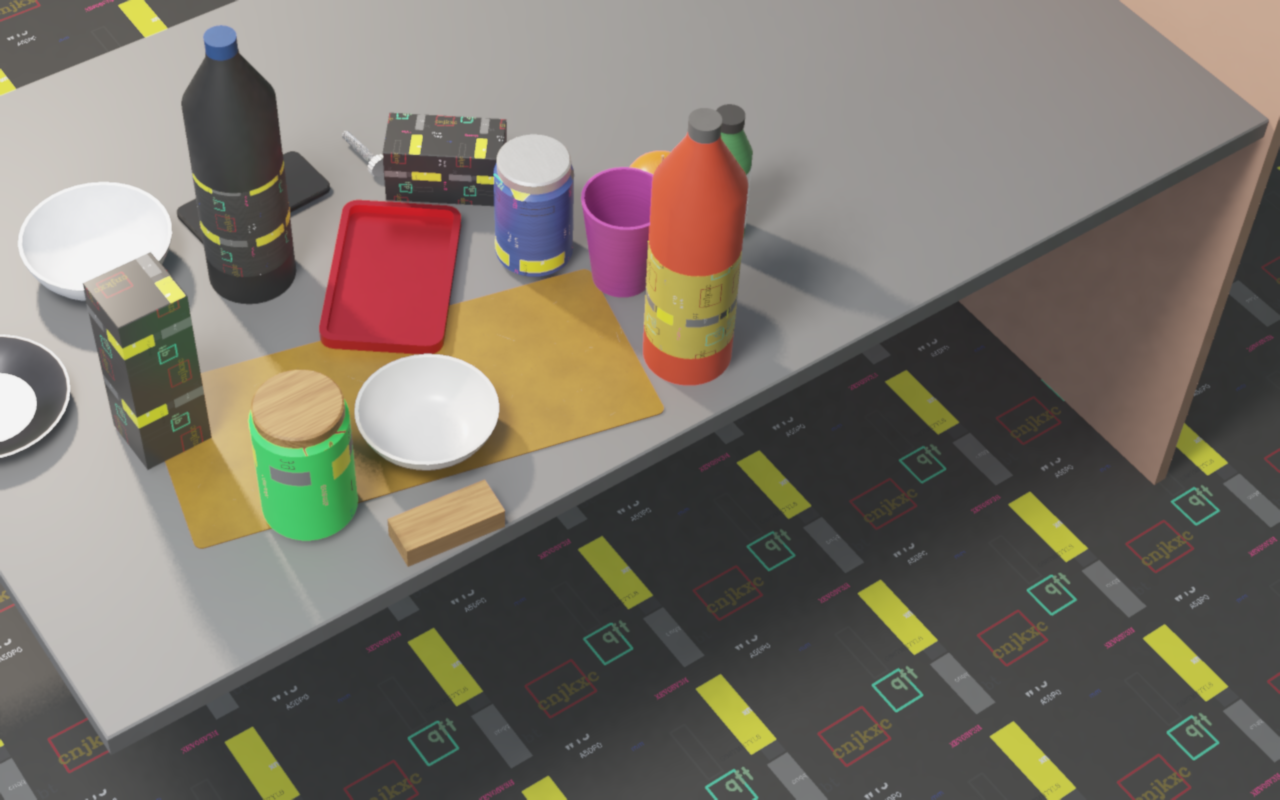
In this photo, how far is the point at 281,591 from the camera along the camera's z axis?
2.033m

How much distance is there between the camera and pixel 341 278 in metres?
2.276

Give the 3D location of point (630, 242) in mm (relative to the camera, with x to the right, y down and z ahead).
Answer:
(-9, -153, 2202)

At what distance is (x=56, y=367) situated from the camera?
2.168m

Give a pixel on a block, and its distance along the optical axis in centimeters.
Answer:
(446,523), 205.8 centimeters

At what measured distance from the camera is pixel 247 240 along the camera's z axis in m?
2.187

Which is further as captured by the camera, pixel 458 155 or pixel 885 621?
pixel 885 621

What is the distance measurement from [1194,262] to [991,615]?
504mm

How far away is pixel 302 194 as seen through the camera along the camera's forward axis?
92.39 inches

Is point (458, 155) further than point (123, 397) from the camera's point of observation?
Yes

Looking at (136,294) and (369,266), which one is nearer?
(136,294)

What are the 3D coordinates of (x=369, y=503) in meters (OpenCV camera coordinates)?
(-0.251, 0.096, 2.100)

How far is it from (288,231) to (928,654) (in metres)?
1.018

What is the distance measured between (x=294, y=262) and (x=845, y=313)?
0.557 meters

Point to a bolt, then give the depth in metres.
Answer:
[366, 154], 2.377 metres

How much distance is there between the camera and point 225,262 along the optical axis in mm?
2214

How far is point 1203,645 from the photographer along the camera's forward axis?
2808 mm

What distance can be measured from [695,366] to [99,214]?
63.5 cm

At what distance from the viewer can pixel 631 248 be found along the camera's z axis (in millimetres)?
2210
